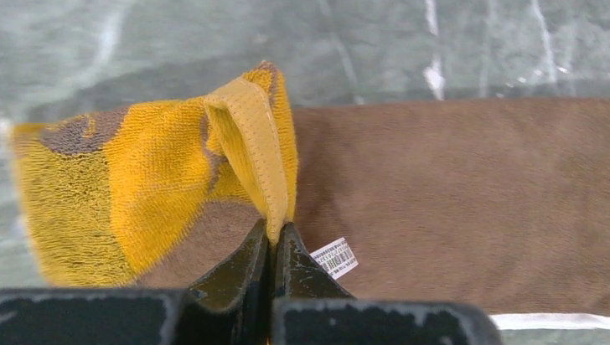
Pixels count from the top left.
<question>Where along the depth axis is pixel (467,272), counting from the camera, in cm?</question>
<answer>About 20.5 cm.</answer>
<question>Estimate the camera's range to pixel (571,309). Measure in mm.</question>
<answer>About 211 mm.</answer>
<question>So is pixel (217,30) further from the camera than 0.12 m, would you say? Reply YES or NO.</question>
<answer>YES.</answer>
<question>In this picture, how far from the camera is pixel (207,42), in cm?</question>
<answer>About 17.9 cm.</answer>
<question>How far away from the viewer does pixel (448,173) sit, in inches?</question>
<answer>About 7.7 in.</answer>
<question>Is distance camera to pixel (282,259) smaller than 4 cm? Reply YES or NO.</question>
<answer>NO.</answer>
